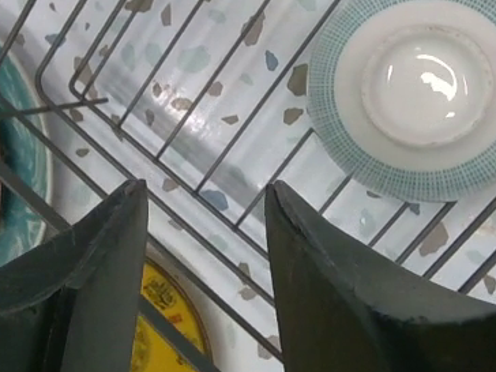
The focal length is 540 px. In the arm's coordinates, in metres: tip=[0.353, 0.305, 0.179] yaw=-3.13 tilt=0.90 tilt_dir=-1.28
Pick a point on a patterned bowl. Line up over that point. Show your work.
Patterned bowl: at (432, 86)
Going straight down, the gripper lands at: (302, 152)
Offset right in the image ~ 0.063 m
Offset up in the image ~ 0.033 m
Image right, in the arm's axes = (cos(yaw), sin(yaw)) = (cos(-3.13), sin(-3.13)) = (-1.000, -0.012)
Image up, in the arm's axes = (-sin(yaw), cos(yaw)) = (0.012, -1.000)
Move = offset right * image right + offset up * image up = 0.063 * (-1.000, -0.012) + 0.033 * (0.012, -1.000) = (-0.063, -0.034) m
New position = tip + move = (0.353, 0.305) + (-0.063, -0.034) = (0.290, 0.271) m
Length of the move = sqrt((-0.063)**2 + (-0.034)**2) = 0.072 m
Lined up before moving (within 0.02 m)? 0.072 >= 0.02, so no
